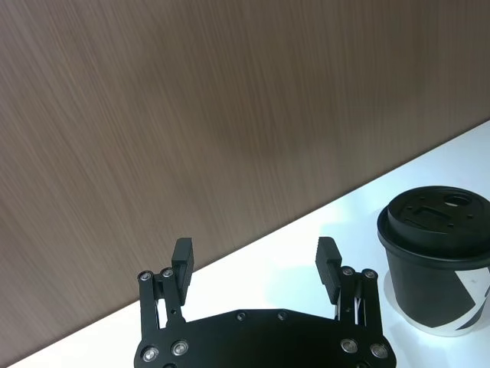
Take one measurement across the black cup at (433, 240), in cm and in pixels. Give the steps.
True size ≈ 12.3 cm
Edges: (433, 186), (433, 333)
Size in the image = 333 - 186 = 147 px
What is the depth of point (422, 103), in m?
0.512
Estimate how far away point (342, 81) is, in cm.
43.0
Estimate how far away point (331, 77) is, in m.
0.420
